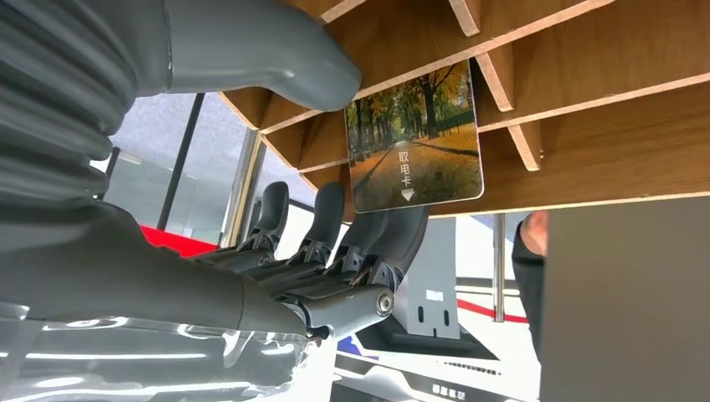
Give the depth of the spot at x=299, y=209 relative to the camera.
The depth of the spot at x=299, y=209 is 12.3 feet.
